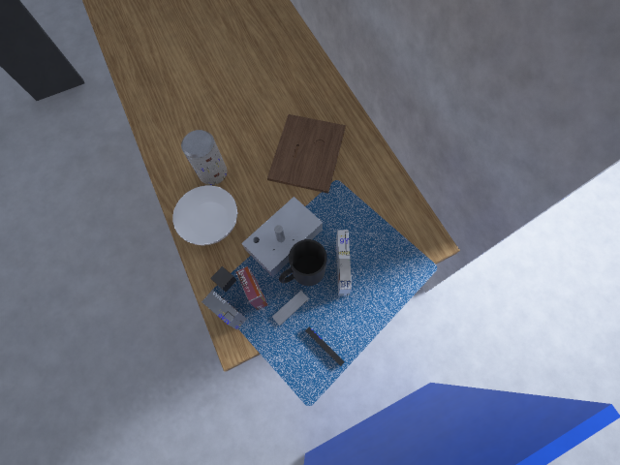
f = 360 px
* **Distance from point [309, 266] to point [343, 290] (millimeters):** 103 mm
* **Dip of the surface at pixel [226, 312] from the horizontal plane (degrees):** 1 degree
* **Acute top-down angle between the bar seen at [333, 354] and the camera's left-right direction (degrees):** 44 degrees
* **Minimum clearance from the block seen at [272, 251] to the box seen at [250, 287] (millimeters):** 27 mm
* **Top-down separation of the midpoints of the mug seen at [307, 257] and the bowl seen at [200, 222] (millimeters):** 245 mm
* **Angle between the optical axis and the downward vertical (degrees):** 21 degrees
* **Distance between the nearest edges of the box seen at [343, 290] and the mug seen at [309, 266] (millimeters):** 24 mm
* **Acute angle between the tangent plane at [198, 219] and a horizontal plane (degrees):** 0 degrees
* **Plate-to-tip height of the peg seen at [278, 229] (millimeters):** 53 mm
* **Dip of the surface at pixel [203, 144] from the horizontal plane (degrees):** 1 degree
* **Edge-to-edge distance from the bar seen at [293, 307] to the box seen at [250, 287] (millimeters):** 23 mm
